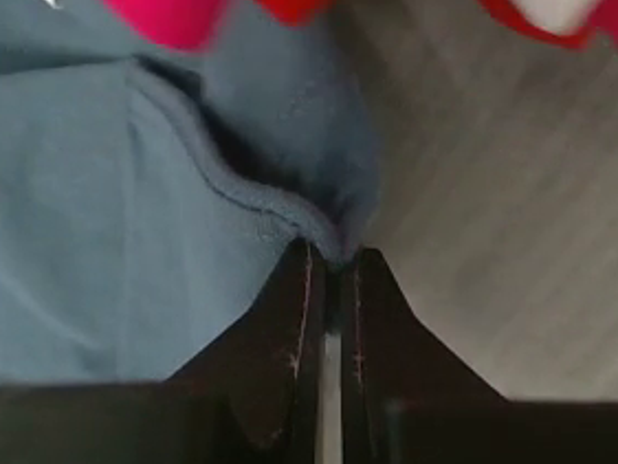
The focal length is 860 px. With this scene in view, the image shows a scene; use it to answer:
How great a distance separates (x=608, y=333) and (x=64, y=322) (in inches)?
5.83

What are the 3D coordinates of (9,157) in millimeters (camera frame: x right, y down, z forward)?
(-81, -21, 238)

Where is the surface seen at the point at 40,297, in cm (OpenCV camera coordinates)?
(-7.5, 1.8, 24.8)

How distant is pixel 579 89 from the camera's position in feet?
0.537

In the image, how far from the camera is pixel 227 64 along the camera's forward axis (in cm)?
18.9

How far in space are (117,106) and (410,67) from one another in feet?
0.256

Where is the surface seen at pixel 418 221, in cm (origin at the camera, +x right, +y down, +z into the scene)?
(2.4, -0.3, 19.0)

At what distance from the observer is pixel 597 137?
0.165 metres

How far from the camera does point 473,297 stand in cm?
18.9

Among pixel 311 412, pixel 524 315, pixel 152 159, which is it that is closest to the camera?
pixel 311 412

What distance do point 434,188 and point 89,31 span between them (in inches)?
3.76

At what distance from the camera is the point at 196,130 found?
7.66 inches

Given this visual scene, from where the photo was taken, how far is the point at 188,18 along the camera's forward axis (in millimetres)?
101

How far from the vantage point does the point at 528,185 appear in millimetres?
175

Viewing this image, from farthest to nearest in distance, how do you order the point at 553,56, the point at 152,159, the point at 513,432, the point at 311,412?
the point at 152,159, the point at 553,56, the point at 311,412, the point at 513,432

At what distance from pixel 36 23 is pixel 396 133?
0.332 ft

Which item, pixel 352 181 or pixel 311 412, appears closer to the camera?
pixel 311 412

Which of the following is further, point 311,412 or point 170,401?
point 311,412

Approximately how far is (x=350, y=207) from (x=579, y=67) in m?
0.052

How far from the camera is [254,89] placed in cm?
18.7

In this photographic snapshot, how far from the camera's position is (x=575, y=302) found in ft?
0.584

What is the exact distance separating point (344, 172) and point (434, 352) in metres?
0.085
